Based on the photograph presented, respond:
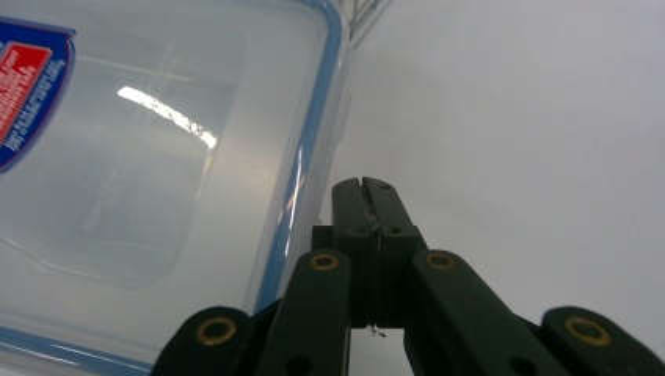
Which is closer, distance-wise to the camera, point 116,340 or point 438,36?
point 116,340

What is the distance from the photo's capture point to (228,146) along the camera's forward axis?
0.166m

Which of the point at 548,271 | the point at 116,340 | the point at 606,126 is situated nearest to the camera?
the point at 116,340

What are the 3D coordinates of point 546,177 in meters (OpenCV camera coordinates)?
(0.112, -0.005, 0.176)

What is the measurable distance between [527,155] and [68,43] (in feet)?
0.809

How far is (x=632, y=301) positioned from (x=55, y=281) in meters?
0.263

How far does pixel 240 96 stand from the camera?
16.4 centimetres

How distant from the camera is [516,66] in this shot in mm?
196

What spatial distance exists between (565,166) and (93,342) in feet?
0.776

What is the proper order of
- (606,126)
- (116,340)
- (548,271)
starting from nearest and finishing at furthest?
(116,340) → (548,271) → (606,126)

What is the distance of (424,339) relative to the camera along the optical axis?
6.6cm

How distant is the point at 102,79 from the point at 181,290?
4.46 inches

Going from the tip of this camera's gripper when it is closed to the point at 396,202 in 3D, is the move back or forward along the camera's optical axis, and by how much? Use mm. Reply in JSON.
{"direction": "back", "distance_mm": 20}

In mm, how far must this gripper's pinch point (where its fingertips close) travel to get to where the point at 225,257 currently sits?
77

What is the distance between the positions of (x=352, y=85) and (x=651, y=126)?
166mm

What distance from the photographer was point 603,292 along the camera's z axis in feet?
0.522

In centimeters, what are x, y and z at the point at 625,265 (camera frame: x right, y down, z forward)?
(14.1, 3.8, 16.3)

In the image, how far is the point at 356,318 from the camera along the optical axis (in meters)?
0.078

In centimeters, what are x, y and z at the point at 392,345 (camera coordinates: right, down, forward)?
(2.7, 7.1, 15.2)

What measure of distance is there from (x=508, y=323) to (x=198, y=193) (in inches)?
5.81

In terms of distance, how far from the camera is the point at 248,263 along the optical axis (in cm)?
15.5

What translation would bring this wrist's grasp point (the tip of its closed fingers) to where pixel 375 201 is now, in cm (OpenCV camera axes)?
(0.3, -0.3, -2.0)

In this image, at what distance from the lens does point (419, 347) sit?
2.70 inches

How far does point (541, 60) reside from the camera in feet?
0.648

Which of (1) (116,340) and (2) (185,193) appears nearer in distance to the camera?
(1) (116,340)

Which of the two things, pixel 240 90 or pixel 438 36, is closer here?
pixel 240 90

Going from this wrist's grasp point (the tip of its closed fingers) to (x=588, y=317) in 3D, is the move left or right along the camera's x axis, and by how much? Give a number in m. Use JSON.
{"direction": "right", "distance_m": 0.035}
